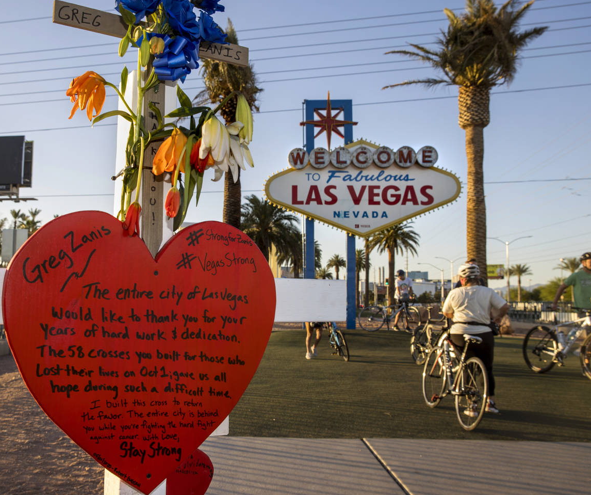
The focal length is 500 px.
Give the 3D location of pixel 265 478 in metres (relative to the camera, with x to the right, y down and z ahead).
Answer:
(-0.21, 1.58, 3.42)

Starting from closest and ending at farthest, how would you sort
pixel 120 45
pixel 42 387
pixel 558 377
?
1. pixel 42 387
2. pixel 120 45
3. pixel 558 377

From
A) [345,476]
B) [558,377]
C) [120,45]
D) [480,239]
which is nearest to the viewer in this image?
[120,45]

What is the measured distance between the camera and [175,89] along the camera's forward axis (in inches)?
67.0

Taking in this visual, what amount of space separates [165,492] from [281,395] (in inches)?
189

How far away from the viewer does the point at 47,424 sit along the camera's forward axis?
503cm

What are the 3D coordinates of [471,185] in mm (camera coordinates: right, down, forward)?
(5765, -2033, 16423)

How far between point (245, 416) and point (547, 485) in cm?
290

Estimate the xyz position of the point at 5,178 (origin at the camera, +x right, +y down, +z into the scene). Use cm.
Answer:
(-1711, -408, 2923)

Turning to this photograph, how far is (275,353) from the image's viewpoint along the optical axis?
10.1 m

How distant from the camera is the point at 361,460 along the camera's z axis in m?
3.83

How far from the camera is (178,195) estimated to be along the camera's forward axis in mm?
1446

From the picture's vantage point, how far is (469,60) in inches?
656

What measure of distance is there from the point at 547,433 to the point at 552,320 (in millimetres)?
26129

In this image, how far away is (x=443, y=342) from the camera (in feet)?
19.2

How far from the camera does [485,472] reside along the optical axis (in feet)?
11.9

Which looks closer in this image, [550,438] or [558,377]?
[550,438]

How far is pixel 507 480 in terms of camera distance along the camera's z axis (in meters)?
3.47

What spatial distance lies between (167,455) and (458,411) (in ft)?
14.6

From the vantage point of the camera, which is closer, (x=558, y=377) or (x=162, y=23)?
(x=162, y=23)

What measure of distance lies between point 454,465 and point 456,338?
2.05 meters

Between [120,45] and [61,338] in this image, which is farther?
[120,45]

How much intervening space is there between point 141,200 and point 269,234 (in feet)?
91.4
